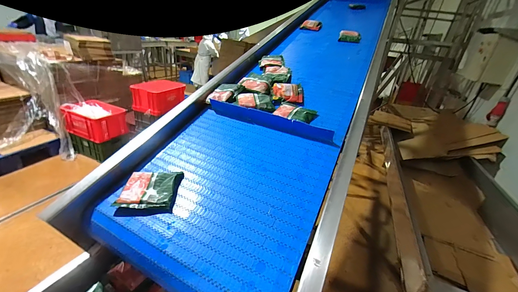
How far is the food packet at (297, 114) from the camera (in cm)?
84.7
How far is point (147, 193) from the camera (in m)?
0.608
